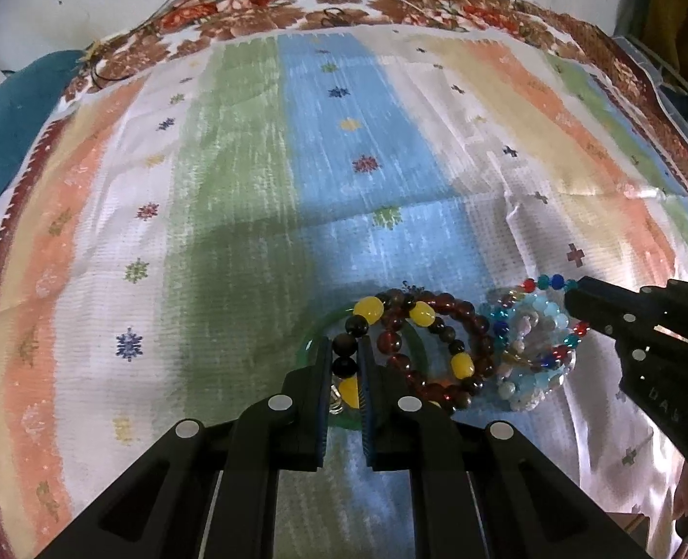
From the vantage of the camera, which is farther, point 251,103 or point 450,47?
point 450,47

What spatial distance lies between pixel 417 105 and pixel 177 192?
239mm

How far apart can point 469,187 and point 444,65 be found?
239mm

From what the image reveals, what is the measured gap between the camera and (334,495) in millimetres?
126

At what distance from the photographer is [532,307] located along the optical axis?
0.147m

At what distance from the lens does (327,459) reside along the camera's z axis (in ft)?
0.445

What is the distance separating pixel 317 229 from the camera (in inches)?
7.69

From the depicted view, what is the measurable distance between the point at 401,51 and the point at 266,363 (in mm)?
413

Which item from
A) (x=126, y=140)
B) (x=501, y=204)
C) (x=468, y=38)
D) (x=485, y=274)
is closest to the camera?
(x=485, y=274)

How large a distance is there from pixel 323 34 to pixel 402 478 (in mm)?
537

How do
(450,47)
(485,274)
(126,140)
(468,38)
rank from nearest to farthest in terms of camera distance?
(485,274), (126,140), (450,47), (468,38)

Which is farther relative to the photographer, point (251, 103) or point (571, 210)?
point (251, 103)

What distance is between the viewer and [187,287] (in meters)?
0.177

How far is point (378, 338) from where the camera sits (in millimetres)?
157

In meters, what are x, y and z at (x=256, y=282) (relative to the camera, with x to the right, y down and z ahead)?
(-0.054, 0.002, 0.181)

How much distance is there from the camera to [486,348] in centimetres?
15.7

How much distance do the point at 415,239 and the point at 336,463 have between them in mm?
143

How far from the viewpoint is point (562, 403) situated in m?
0.141

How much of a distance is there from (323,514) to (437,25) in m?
0.697

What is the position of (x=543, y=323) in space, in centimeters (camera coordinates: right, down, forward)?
(11.5, 2.6, 14.4)

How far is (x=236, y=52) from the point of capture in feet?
1.062

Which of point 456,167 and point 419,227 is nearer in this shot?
point 419,227

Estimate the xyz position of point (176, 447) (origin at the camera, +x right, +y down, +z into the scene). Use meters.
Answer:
(-0.042, 0.043, 0.058)
